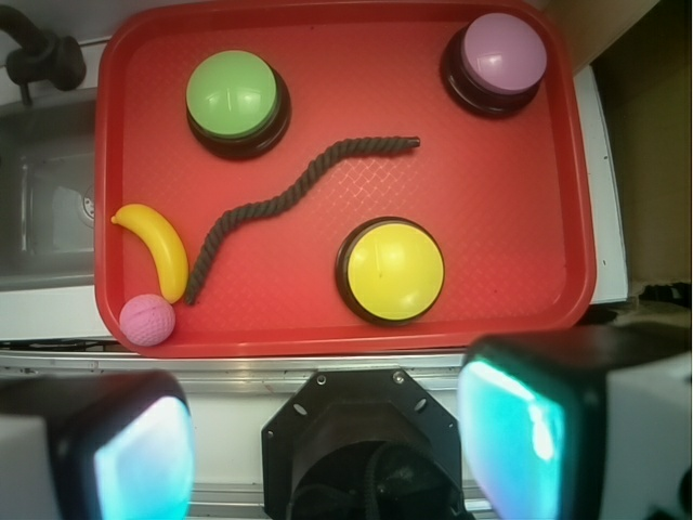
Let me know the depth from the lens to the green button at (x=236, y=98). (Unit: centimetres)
Approx. 26.9 cm.
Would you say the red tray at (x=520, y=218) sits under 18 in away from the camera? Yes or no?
Yes.
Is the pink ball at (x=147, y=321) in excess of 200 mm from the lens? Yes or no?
Yes.
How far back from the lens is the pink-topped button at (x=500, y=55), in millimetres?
Approx. 270 mm.
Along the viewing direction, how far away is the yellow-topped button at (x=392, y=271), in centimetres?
Approx. 25.8 cm.
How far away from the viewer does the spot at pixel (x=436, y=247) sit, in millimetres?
Approx. 266 mm.
